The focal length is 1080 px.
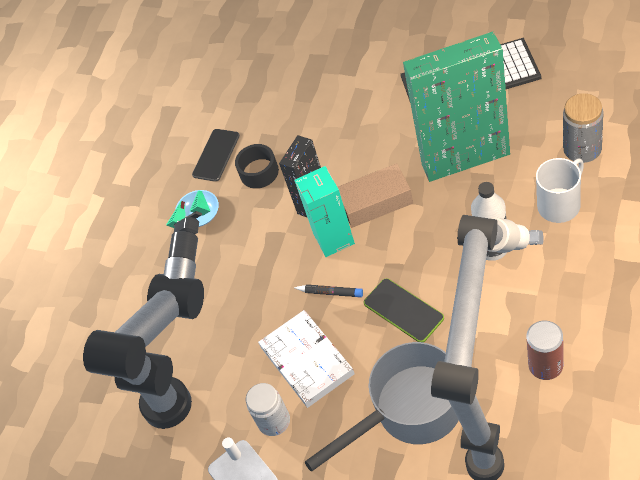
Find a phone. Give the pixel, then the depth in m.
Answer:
(215, 155), 2.509 m

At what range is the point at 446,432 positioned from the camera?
201.7 cm

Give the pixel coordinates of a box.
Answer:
(459, 105)

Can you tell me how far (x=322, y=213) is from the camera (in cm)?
218.1

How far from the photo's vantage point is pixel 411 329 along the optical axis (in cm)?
215.6

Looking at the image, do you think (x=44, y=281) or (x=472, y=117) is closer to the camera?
(x=472, y=117)

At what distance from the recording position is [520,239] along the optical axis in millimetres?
1941

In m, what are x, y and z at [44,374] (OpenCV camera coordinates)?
(-0.582, 0.284, 2.273)

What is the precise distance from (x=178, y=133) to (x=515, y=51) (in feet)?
2.685

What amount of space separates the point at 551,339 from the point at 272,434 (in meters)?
0.563

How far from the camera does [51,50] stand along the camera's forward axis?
283.0cm

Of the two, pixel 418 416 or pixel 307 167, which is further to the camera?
pixel 307 167

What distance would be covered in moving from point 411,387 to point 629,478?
43.5 cm

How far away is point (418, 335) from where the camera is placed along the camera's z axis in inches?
84.46

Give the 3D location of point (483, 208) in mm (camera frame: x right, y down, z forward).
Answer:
(318, -61, 2089)

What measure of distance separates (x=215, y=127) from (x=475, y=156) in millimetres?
639

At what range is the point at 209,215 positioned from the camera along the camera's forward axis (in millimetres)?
2419

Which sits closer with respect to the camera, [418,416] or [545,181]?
[418,416]

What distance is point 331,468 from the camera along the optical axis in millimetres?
2033
